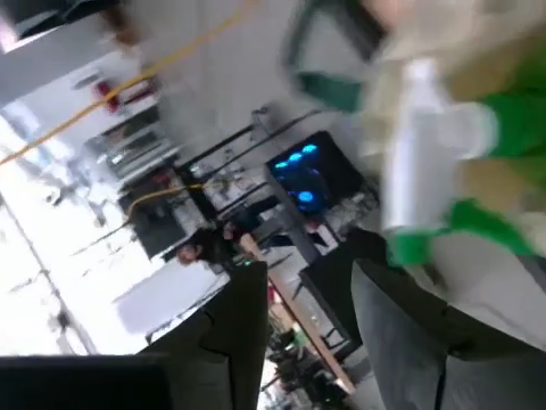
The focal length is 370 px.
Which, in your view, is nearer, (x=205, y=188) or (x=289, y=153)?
(x=289, y=153)

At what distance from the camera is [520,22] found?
14.8 centimetres

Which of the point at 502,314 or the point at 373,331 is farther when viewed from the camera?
the point at 502,314

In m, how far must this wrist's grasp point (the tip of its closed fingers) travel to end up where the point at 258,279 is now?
0.02

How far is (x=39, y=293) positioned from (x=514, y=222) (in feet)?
13.62

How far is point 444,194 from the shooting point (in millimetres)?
155

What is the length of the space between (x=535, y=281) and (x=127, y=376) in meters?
1.95

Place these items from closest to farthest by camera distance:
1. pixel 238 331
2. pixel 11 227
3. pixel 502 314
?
pixel 238 331
pixel 502 314
pixel 11 227

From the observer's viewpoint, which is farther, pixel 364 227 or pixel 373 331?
pixel 364 227

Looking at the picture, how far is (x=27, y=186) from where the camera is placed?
368.4 centimetres

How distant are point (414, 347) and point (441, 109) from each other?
0.395 feet

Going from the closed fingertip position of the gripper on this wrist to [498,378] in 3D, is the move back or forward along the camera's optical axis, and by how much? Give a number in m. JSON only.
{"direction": "back", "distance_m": 0.062}

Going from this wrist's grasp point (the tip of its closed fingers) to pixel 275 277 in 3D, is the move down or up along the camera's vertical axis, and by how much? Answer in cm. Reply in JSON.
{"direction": "down", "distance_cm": 46.7}

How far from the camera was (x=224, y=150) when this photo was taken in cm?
346.6

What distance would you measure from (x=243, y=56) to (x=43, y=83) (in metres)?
2.12

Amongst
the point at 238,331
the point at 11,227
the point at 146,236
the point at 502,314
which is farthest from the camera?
the point at 11,227

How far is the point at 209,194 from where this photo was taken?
3.10 meters

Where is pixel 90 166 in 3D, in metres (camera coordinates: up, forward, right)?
(0.420, 4.058, -2.019)

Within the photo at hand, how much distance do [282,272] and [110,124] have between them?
2.88 m

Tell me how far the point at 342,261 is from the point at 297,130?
3.999ft

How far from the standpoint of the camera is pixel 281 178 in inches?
97.64

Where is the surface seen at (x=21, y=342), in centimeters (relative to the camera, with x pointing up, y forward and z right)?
(-127.9, 338.0, -234.9)

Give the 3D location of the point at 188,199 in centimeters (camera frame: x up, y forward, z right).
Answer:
(4.1, 301.9, -69.3)

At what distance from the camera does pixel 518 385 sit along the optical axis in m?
0.04

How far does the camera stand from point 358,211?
98.67 inches

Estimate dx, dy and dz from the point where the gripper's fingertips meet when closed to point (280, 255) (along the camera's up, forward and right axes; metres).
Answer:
(-0.346, 2.553, 0.043)

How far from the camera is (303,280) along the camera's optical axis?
7.540ft
